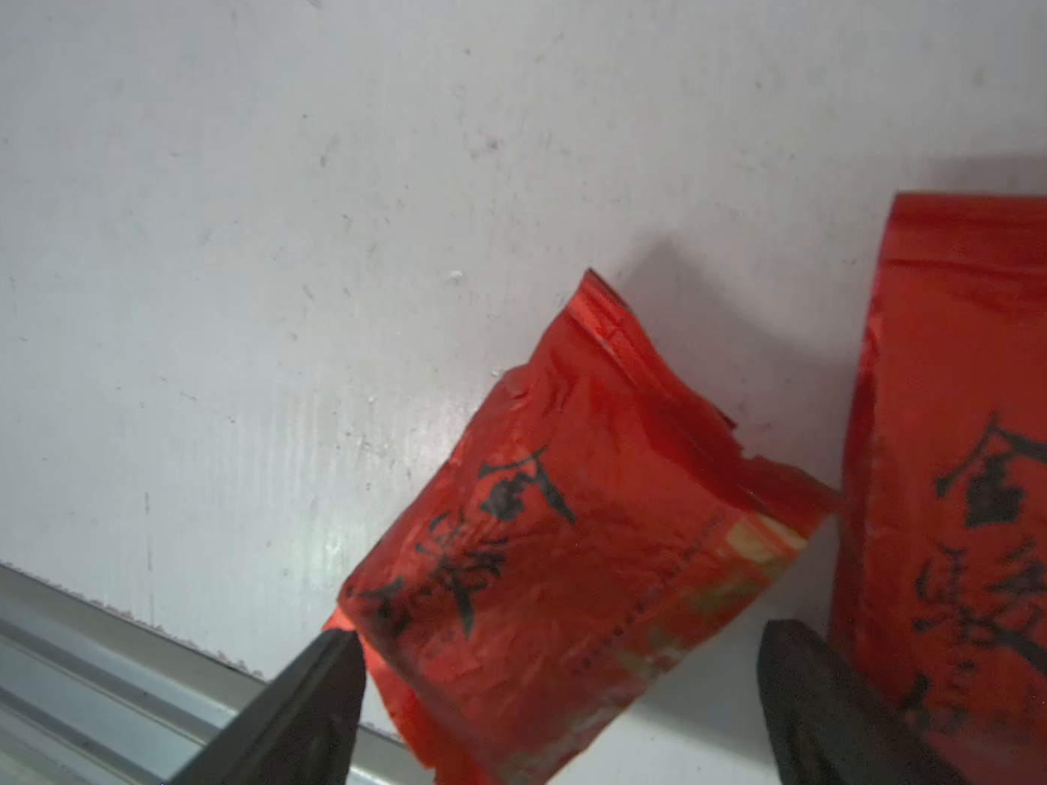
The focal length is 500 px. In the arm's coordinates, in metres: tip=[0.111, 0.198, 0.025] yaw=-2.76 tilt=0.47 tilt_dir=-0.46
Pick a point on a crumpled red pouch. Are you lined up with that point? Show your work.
Crumpled red pouch: at (567, 554)
Where the gripper would land: (525, 640)
Offset right in the picture ~ 0.010 m
Offset up in the picture ~ 0.023 m
Picture right, in the arm's axes = (cos(yaw), sin(yaw)) = (cos(-2.76), sin(-2.76)) = (-0.928, -0.372)
Picture up, in the arm's axes = (-sin(yaw), cos(yaw)) = (0.372, -0.928)
Move = offset right * picture right + offset up * picture up = 0.010 * (-0.928, -0.372) + 0.023 * (0.372, -0.928) = (-0.001, -0.025) m
Goal = tip + move = (0.111, 0.198) + (-0.001, -0.025) = (0.110, 0.173) m
Length of the move = sqrt((-0.001)**2 + (-0.025)**2) = 0.025 m
Lined up (within 0.02 m)? 0.025 >= 0.02, so no
